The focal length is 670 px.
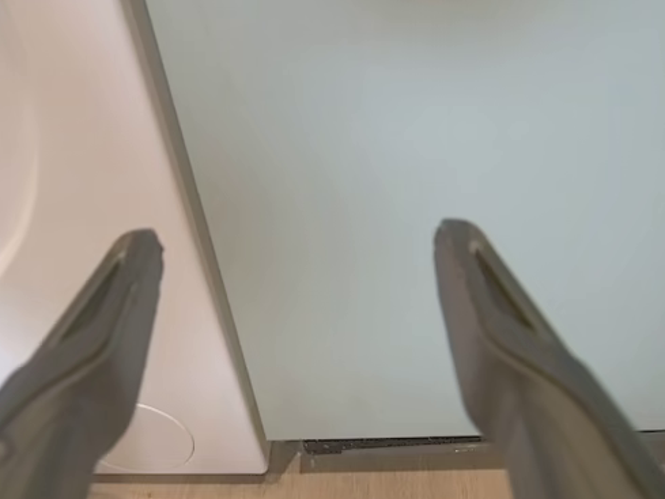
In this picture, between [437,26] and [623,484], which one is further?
[437,26]

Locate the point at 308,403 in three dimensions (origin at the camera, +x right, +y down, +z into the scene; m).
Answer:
(-0.020, 0.121, 0.552)

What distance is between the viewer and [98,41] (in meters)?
0.34

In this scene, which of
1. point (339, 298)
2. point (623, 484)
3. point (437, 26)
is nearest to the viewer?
point (623, 484)

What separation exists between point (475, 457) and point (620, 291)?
258 mm

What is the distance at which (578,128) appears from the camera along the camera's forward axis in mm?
376

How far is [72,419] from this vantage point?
0.08 metres

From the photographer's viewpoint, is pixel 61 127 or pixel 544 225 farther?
pixel 544 225

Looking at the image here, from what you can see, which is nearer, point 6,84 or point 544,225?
point 6,84

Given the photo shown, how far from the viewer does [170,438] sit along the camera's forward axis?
23.30 inches

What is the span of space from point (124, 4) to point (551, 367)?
31.6 cm

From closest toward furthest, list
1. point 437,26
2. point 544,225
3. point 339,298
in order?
point 437,26 < point 544,225 < point 339,298

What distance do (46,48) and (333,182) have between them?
0.18 m

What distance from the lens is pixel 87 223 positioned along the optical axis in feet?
1.41

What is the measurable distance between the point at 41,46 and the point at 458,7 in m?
0.22

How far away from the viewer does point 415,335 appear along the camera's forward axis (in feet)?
1.62

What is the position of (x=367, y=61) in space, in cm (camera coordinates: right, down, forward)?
(1.9, -10.0, 35.1)

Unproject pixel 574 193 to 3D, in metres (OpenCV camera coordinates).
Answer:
(0.145, -0.033, 0.407)

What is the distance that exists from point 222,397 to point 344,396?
98 mm

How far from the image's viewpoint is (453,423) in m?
0.57

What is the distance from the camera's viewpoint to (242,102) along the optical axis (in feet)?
1.21

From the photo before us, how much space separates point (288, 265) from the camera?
45.1 cm
